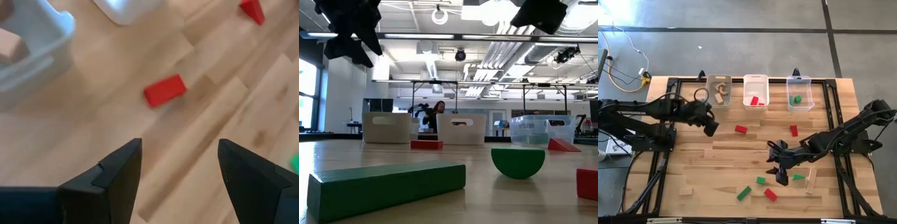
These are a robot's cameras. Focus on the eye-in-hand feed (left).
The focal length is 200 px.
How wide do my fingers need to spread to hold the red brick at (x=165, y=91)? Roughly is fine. 32 millimetres
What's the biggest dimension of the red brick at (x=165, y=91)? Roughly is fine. 64 millimetres
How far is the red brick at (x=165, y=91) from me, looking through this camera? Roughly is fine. 297 millimetres
